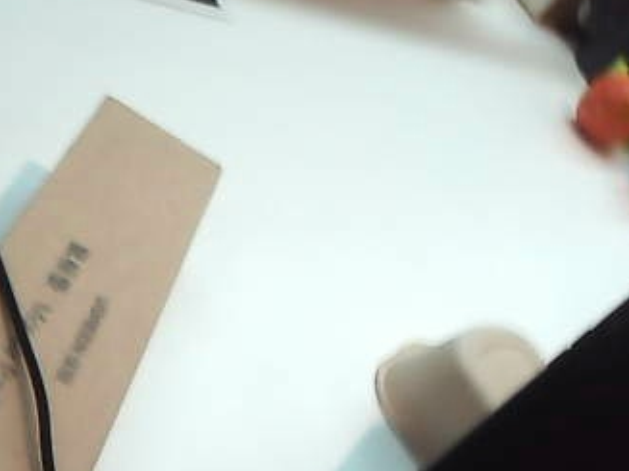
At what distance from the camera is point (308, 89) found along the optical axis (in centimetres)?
69.1

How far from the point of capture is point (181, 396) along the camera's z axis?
41.0 cm

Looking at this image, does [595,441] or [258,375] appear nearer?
[595,441]

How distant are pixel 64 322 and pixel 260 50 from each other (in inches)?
16.40

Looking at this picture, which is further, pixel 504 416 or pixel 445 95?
pixel 445 95

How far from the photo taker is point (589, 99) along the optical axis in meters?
0.973

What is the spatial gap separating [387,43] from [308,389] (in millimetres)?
469

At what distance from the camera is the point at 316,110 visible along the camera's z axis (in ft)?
2.214

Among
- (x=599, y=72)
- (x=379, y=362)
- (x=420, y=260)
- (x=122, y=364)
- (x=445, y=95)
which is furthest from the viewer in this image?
(x=599, y=72)

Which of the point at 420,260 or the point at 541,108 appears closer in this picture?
the point at 420,260

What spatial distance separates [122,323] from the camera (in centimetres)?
33.1

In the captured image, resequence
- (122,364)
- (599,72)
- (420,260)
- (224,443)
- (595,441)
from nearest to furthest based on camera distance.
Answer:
(122,364)
(595,441)
(224,443)
(420,260)
(599,72)

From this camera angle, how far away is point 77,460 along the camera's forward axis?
0.917 feet

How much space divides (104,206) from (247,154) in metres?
0.221

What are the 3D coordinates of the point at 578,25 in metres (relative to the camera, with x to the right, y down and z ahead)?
(0.351, -0.278, 1.194)

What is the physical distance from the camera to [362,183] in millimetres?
640

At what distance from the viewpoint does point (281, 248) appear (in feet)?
1.748

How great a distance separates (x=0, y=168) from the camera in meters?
0.446

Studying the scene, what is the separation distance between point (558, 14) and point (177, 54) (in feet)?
2.366

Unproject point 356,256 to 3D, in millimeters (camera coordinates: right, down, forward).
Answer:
(28, 14, 573)

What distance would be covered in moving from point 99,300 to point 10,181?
14.3cm

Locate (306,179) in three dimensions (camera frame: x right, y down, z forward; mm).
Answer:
(-5, -38, 601)

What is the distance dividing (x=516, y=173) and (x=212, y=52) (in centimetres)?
31.4
